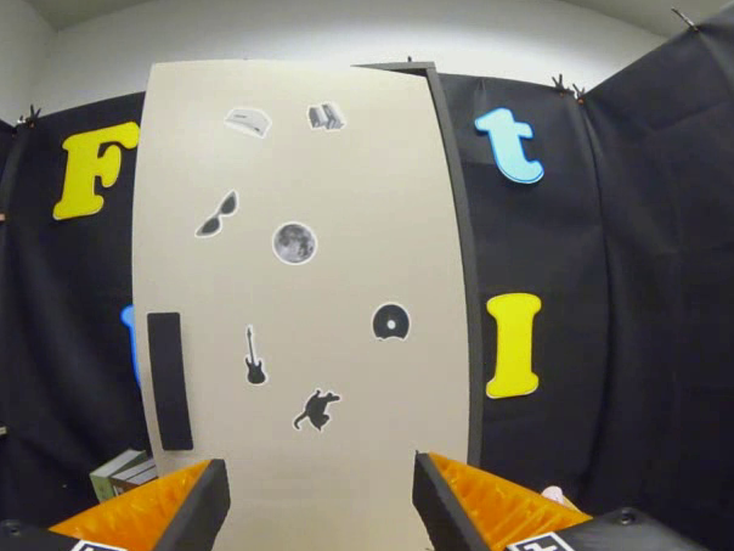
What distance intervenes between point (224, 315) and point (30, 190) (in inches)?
31.31

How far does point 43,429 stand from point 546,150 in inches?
62.85

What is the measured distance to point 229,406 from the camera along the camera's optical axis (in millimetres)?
364

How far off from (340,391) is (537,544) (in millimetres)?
338

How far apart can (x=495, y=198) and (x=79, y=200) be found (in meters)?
1.06

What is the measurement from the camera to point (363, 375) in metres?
0.40

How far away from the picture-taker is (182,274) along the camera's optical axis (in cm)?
36.7

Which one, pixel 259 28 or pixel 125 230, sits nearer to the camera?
pixel 125 230

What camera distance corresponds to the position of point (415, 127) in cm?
44.7

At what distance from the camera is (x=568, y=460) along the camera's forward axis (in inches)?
38.86

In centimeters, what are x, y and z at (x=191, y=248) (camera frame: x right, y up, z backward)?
(-18.0, 3.2, -37.1)

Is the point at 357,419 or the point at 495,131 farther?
the point at 495,131

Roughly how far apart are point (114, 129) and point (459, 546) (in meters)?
1.06

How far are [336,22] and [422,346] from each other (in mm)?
1212

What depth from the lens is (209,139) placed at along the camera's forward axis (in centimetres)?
38.6

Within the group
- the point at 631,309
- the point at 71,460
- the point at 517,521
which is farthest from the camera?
the point at 631,309

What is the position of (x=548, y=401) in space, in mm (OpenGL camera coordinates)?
(536, -402, -986)

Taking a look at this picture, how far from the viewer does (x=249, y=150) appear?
397 mm

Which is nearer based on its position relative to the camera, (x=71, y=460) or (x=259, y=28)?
(x=71, y=460)

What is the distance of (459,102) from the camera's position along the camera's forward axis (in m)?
1.00

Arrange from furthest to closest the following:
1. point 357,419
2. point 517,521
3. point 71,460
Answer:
point 71,460 > point 357,419 > point 517,521

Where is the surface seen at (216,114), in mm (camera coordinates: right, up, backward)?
(-166, 212, -390)

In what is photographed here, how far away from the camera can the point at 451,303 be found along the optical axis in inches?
16.96
